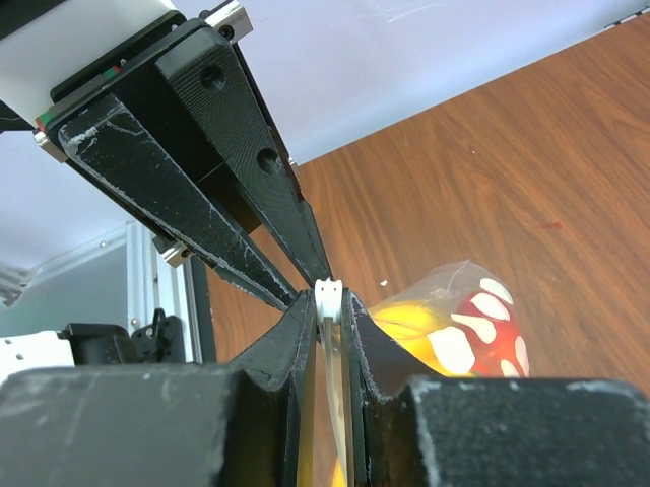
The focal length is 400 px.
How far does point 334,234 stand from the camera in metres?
0.50

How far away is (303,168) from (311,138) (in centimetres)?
5.3

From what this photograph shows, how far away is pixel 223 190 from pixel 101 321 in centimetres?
51.0

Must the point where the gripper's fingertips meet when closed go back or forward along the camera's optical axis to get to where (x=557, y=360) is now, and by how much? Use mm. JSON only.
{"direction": "forward", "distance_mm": 216}

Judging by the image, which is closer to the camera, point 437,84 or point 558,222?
point 558,222

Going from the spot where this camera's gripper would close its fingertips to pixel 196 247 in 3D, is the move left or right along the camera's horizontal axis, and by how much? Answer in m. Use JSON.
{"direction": "left", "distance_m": 0.047}

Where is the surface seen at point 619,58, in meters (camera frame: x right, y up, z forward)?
(0.361, 0.242, 0.498)

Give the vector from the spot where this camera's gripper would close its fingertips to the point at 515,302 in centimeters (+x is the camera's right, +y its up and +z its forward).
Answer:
(18.5, -3.6, 25.1)

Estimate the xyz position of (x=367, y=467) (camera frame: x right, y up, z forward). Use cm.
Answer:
(0.5, -3.5, 6.3)

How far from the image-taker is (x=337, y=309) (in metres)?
0.13

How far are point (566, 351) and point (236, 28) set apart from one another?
1.248ft

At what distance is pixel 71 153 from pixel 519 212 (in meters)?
0.44

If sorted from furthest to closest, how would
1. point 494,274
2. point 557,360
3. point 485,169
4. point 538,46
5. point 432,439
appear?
point 538,46
point 485,169
point 494,274
point 557,360
point 432,439

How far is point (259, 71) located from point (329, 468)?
448 millimetres

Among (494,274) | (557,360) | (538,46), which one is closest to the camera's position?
(557,360)

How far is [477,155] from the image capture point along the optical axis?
0.49m

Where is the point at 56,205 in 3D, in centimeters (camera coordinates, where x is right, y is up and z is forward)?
(-39.0, 6.3, 55.7)

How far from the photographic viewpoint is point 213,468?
0.03 metres

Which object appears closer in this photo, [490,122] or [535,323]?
[535,323]

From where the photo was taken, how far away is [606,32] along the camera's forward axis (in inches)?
20.54

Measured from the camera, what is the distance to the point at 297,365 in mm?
78

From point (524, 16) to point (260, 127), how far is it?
1.819ft

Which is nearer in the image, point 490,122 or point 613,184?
point 613,184

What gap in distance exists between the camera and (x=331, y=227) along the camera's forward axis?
1.677 feet

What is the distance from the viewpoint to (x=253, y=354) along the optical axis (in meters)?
0.09

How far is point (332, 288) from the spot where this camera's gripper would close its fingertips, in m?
0.01

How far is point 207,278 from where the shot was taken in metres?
0.54
